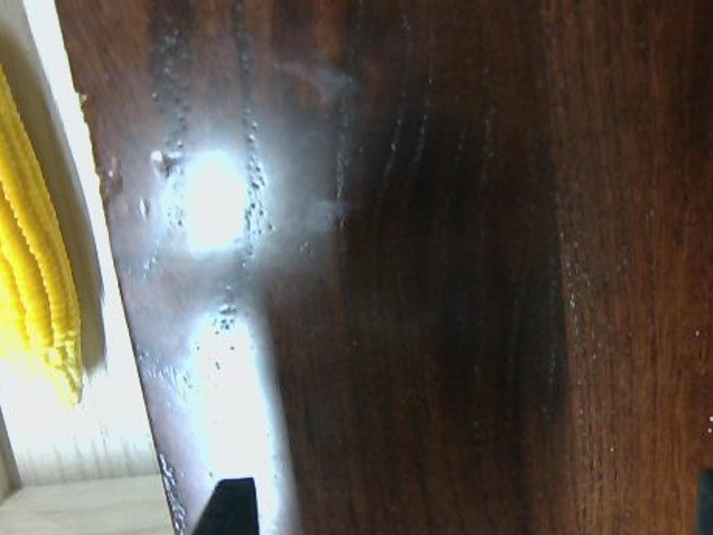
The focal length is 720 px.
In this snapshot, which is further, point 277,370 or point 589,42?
point 277,370

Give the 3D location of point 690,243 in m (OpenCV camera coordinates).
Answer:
(0.112, -0.008, 0.233)

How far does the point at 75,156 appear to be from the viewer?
0.33m

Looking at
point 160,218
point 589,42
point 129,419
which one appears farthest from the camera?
point 129,419

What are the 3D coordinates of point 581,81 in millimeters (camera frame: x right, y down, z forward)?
(71, -59, 220)

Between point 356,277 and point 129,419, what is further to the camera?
point 129,419

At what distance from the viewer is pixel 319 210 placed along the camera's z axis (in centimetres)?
23.5

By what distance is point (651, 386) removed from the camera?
24.8 centimetres

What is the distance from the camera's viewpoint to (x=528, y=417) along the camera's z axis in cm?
25.2

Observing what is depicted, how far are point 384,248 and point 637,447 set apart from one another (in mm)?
117

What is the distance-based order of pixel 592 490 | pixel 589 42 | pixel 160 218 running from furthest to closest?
pixel 592 490
pixel 160 218
pixel 589 42

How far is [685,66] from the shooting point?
0.714ft

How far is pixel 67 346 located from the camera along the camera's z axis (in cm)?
31.6

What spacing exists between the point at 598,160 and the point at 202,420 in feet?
0.53

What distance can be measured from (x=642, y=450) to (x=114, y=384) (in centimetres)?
23.8

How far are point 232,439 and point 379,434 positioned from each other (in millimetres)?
51

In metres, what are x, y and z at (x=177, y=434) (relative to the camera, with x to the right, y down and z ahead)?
(-0.062, 0.058, 0.260)

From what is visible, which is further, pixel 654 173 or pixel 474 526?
pixel 474 526

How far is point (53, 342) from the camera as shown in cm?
30.9

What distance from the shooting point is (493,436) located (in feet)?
0.84

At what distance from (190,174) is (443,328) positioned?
0.319ft

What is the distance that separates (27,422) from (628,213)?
29.8 cm

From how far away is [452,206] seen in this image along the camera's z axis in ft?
0.77
